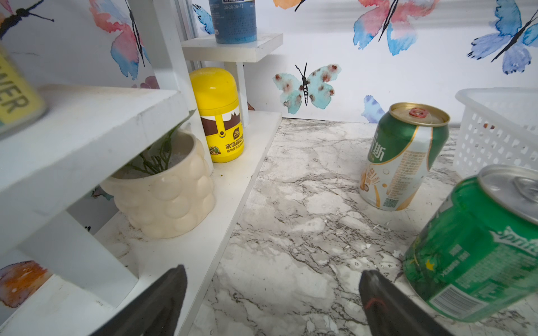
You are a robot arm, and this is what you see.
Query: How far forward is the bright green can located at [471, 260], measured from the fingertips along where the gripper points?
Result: About 0.023 metres
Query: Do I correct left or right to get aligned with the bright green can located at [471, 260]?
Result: Right
